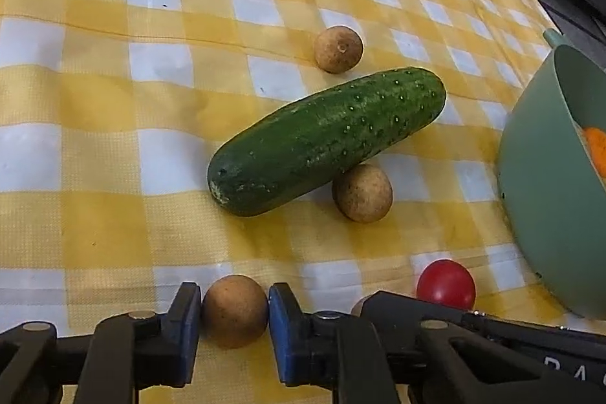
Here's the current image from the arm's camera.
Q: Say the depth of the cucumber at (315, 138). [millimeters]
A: 187
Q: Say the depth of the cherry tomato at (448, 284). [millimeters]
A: 194
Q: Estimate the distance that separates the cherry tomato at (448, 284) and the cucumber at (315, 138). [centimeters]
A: 8.7
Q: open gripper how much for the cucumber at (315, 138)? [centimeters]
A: 3.4
